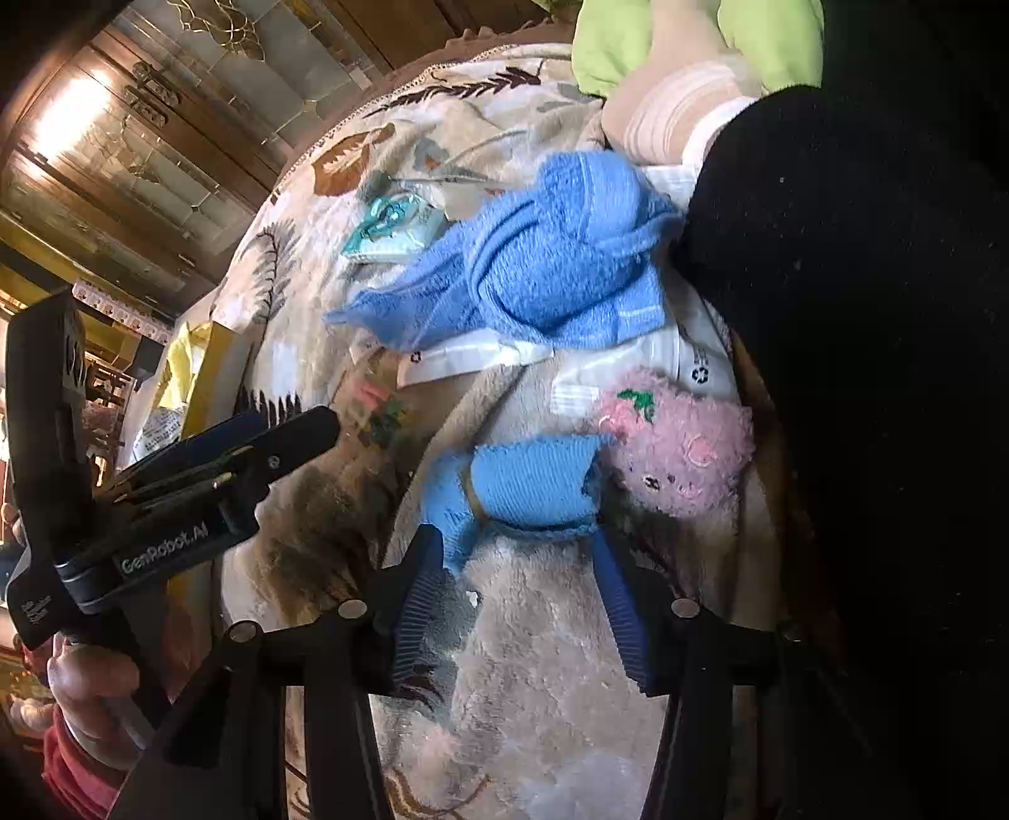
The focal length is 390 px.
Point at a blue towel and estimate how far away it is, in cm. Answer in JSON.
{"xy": [537, 488], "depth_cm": 12.3}
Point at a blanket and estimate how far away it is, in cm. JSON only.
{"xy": [523, 718], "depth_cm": 13.3}
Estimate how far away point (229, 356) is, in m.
0.246
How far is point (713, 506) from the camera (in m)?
0.114
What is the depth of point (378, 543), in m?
0.179
